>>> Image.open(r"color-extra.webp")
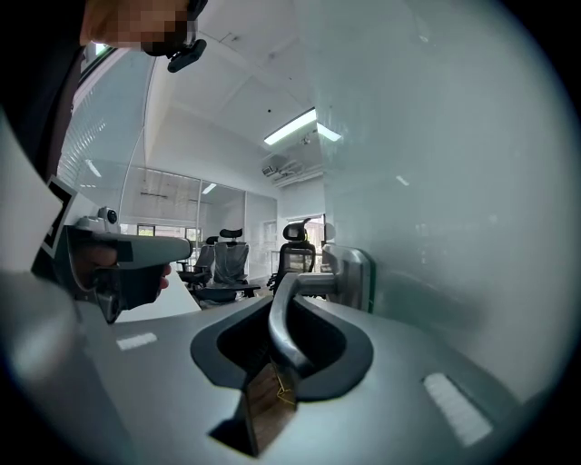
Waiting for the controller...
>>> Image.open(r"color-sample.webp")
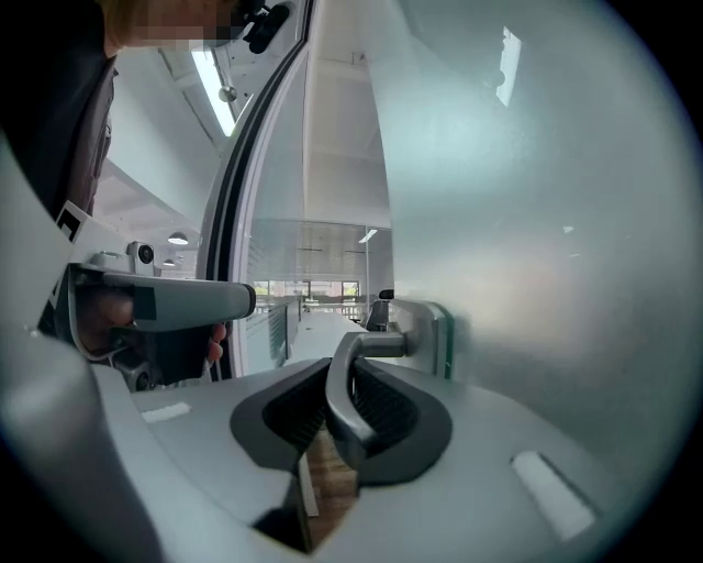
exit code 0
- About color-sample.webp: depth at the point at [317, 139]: 2.4 metres
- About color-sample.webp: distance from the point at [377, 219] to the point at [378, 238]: 0.4 metres
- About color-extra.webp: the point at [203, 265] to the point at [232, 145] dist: 3.1 metres
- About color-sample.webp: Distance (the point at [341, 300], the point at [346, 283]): 0.4 metres
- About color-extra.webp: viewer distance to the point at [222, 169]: 3.1 metres
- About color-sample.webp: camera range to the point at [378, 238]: 3.3 metres
